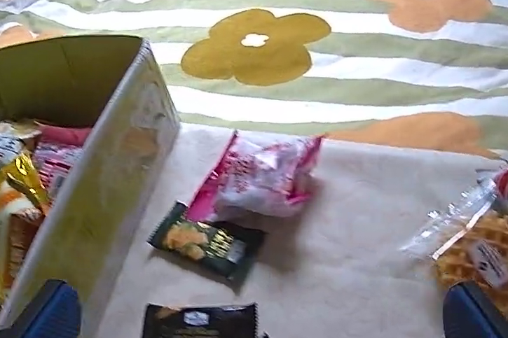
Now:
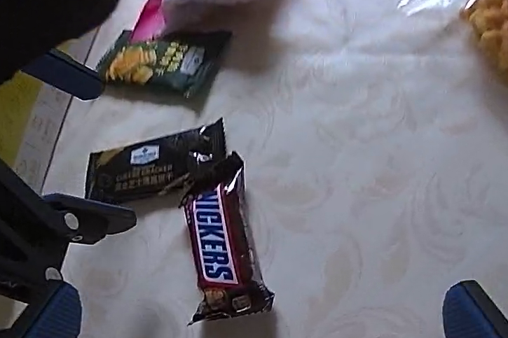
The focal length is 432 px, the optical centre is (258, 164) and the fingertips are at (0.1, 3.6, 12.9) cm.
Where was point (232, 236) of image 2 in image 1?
out of view
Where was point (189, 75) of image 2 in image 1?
[233, 263]
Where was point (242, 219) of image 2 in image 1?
out of view
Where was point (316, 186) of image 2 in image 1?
out of view
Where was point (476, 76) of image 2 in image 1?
[432, 299]
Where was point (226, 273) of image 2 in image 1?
out of view
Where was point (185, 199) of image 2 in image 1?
out of view
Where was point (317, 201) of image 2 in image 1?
out of view
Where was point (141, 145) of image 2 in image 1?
[193, 310]
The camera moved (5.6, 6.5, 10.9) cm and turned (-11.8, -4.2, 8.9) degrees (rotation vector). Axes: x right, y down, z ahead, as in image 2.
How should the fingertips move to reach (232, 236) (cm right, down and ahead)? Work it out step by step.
Same point in image 1: out of view, so can't triangulate
Estimated depth ≈ 19.7 cm
Right of the camera = (x - centre x) × depth / focal length = (232 - 258) × 19.7 / 432 = -1.2 cm
Down from the camera = (y - centre y) × depth / focal length = (236 - 164) × 19.7 / 432 = 3.3 cm
Offset = (right, down, depth) - fingertips = (-1.2, 3.3, 19.7) - (0.1, 3.6, 12.9) = (-1.3, -0.3, 6.8) cm
Between the fingers? no
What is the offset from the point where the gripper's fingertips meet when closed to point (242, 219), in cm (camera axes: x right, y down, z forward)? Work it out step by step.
Same point in image 1: out of view, so can't triangulate
Estimated depth ≈ 20.5 cm
Right of the camera = (x - centre x) × depth / focal length = (242 - 258) × 20.5 / 432 = -0.8 cm
Down from the camera = (y - centre y) × depth / focal length = (219 - 164) × 20.5 / 432 = 2.6 cm
Offset = (right, down, depth) - fingertips = (-0.8, 2.6, 20.5) - (0.1, 3.6, 12.9) = (-0.9, -1.0, 7.6) cm
Between the fingers? no
